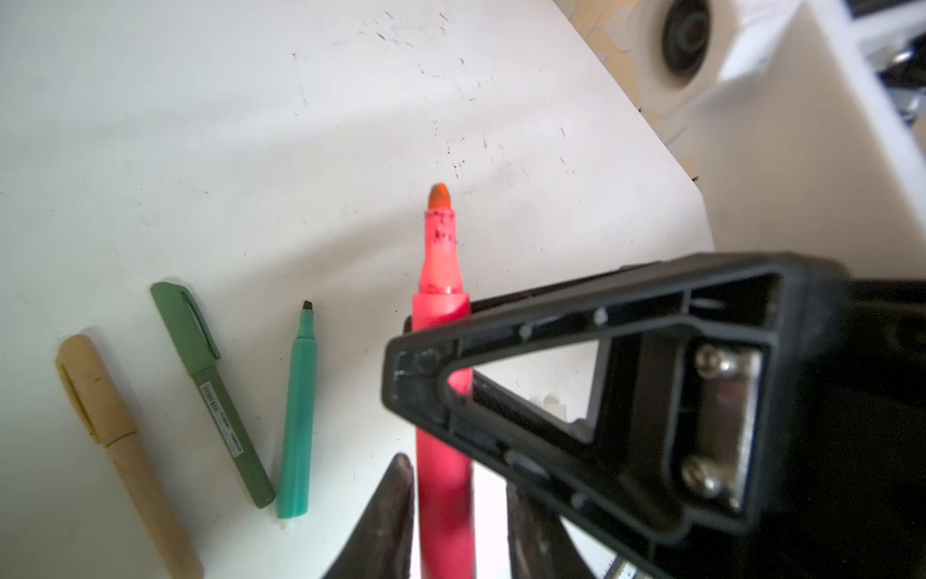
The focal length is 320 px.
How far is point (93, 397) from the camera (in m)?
0.164
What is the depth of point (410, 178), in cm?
28.9
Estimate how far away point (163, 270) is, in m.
0.202
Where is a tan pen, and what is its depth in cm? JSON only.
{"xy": [101, 408], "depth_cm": 16.4}
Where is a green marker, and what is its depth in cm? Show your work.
Position in the image: (194, 344)
Edge pixels: (166, 282), (268, 505)
Apparent size = √((268 − 166)² + (505 − 282)²) = 245 px
Physical size ≈ 13.4 cm
Distance = focal length × physical size / apparent size = 320 × 13.4 / 245 = 17.5 cm
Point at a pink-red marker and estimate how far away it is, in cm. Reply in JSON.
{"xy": [442, 300], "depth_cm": 8.2}
